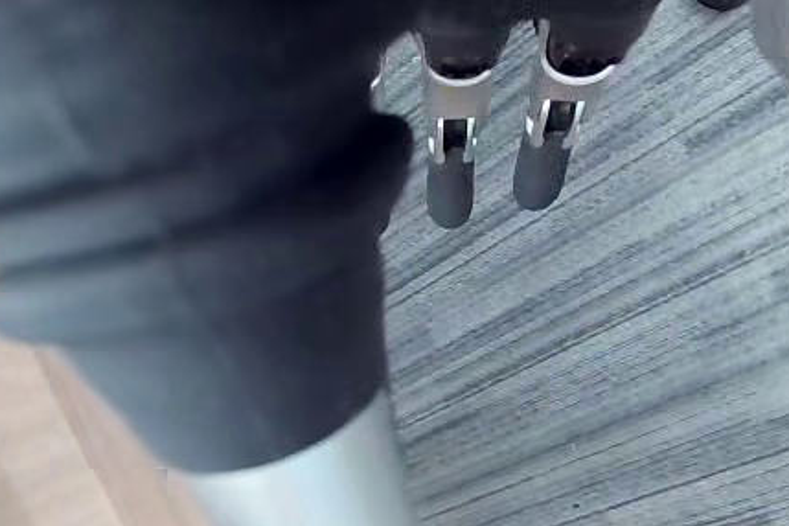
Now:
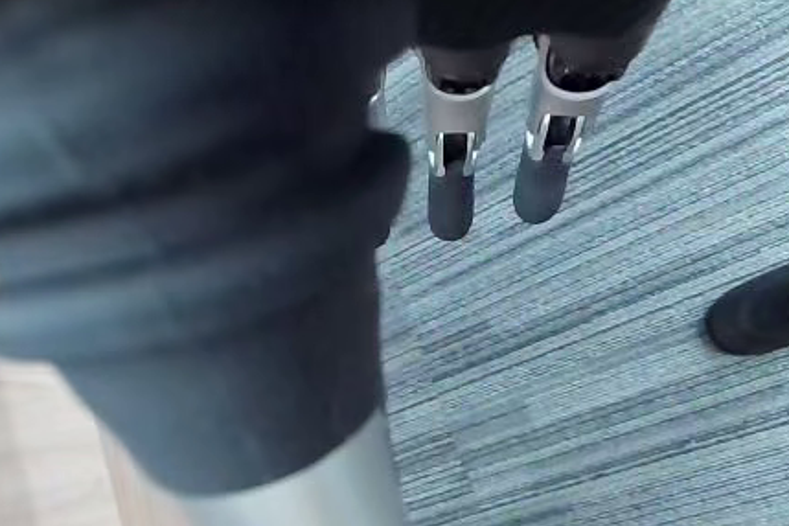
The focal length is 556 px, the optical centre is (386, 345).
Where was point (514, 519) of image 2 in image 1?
[432, 429]
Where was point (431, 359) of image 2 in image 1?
hidden
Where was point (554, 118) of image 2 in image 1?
on the gripper
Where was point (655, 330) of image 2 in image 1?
[527, 243]
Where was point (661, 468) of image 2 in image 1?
[546, 366]
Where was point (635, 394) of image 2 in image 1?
[517, 304]
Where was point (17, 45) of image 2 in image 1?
on the gripper
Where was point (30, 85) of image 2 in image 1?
on the gripper
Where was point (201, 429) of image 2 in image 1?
on the gripper
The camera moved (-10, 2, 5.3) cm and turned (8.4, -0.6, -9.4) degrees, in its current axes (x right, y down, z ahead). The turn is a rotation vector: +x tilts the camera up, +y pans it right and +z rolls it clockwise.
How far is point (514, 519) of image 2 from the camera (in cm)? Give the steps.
In image 1: (432, 429)
Lens distortion: small
Without the rotation = (432, 429) rotated by (-8.4, 0.6, 9.4) degrees = (418, 522)
Shift in x = 418 - 514 = -96 px
Pixels from centre = 418 - 386 = 32 px
Depth = (focal length * move right - pixels from centre * move ahead) / shift = (556 * (-10) - 32 * 5.3) / (-96) = (-5560 - 169.6) / (-96) = -5729.6 / (-96) = 59.7 cm
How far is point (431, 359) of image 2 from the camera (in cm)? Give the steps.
In image 1: hidden, so can't triangulate
Depth by eye ≈ 65.4 cm
